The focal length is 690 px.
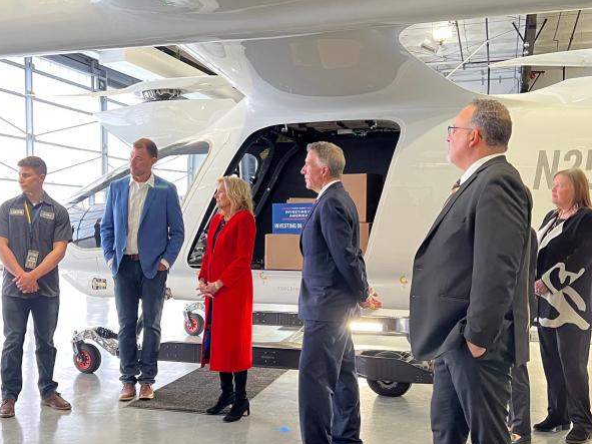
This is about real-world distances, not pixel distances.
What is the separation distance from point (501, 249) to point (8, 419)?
3.20m

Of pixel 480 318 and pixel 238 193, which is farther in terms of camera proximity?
pixel 238 193

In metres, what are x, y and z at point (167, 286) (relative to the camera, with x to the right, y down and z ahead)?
(-1.08, 0.54, 5.73)

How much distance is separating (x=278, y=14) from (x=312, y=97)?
63.8 inches

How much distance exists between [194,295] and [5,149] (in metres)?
11.7

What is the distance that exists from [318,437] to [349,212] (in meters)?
1.07

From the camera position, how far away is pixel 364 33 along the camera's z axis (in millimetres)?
4350

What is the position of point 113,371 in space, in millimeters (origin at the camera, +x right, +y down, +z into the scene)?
(-1470, 1203, 5475)

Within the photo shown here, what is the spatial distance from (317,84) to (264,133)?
873mm

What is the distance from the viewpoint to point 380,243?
5115 mm

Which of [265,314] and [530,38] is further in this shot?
[530,38]

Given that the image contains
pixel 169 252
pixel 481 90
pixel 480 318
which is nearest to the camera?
pixel 480 318

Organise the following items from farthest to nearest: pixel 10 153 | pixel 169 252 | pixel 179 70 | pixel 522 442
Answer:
pixel 10 153 > pixel 179 70 > pixel 169 252 > pixel 522 442

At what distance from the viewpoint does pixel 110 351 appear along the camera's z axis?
5.25 metres

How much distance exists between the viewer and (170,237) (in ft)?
15.4

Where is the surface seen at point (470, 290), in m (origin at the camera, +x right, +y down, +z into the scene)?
(0.60, 0.24, 2.43)

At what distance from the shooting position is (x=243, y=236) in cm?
398

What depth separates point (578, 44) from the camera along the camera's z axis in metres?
18.5

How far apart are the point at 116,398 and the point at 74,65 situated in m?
14.9

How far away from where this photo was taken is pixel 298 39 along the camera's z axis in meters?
4.42

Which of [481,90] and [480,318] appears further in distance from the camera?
[481,90]

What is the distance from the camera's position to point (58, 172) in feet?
57.3

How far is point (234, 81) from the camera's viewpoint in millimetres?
5303
